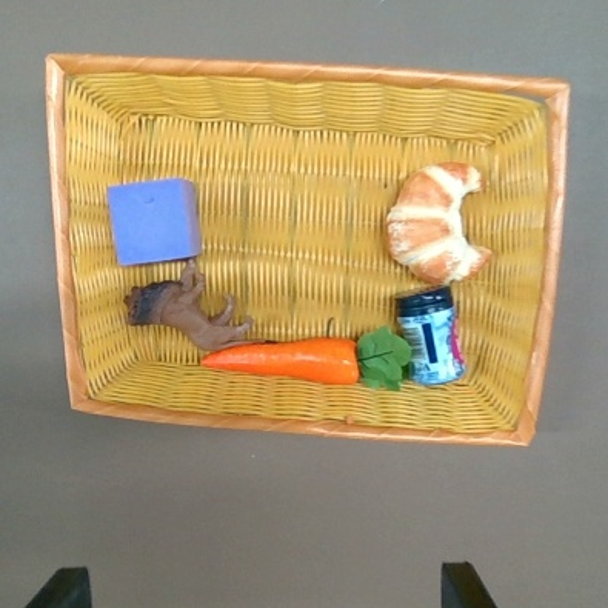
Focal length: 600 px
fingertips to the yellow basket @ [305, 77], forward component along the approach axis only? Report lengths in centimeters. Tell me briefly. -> 30.6 centimeters ahead.
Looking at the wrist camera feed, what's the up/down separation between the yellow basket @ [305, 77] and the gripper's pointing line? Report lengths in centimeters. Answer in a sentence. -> I'd say 23.3 centimeters up.
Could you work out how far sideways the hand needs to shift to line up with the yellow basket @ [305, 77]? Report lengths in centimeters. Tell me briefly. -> 1.2 centimeters right to line up with the yellow basket @ [305, 77].
